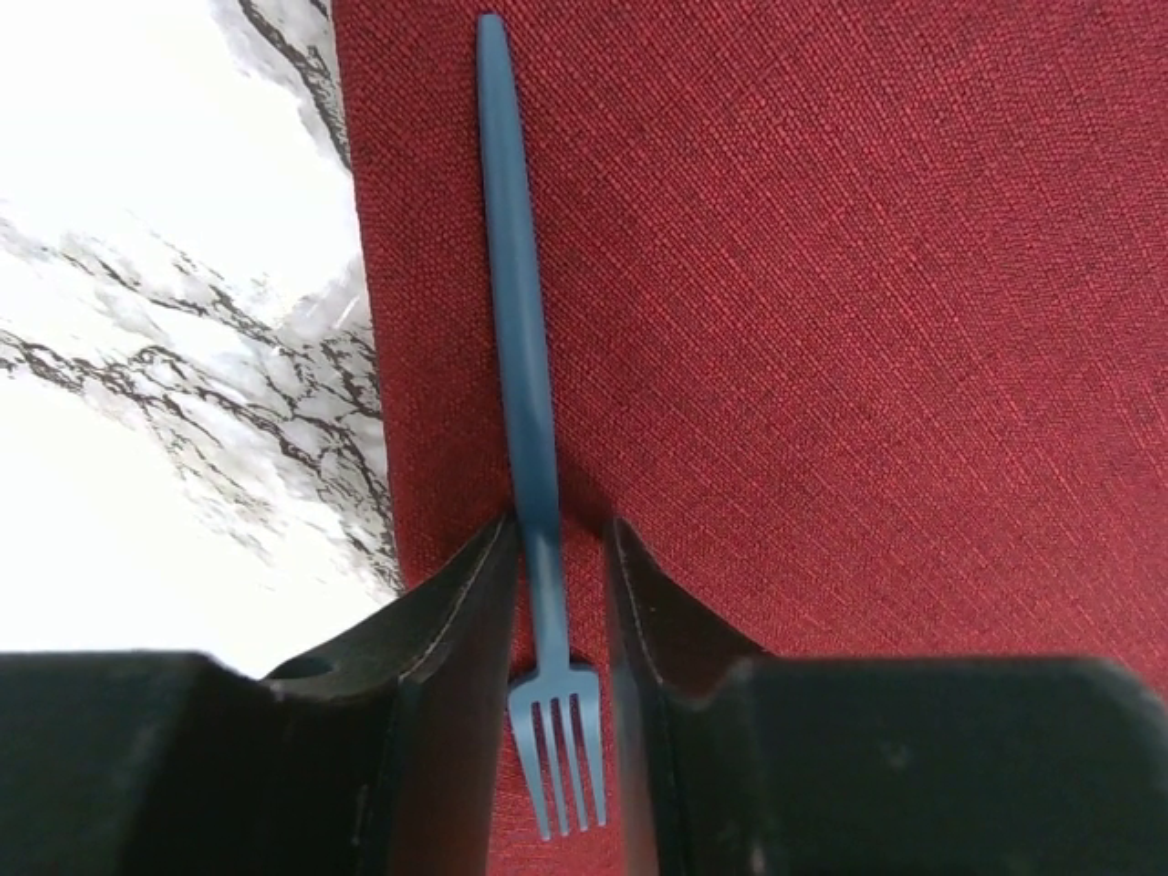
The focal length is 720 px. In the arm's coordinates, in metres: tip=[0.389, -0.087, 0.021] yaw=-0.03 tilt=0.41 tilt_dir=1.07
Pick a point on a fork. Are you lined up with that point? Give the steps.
Fork: pixel (561, 688)
Spot straight below the gripper: (558, 536)
Offset right in the image: about -0.001 m
Offset up in the image: about -0.043 m
Image right, in the arm's axes = (cos(yaw), sin(yaw)) = (cos(-0.03), sin(-0.03)) = (1.000, -0.030)
Image up, in the arm's axes = (-sin(yaw), cos(yaw)) = (0.030, 1.000)
Move = offset right * image right + offset up * image up = -0.001 * (1.000, -0.030) + (-0.043) * (0.030, 1.000) = (-0.002, -0.043) m
Target = tip + move = (0.389, -0.087) + (-0.002, -0.043) = (0.387, -0.130) m
Length of the move = sqrt((-0.002)^2 + (-0.043)^2) = 0.043 m
Lined up (within 0.02 m)? 0.043 >= 0.02, so no
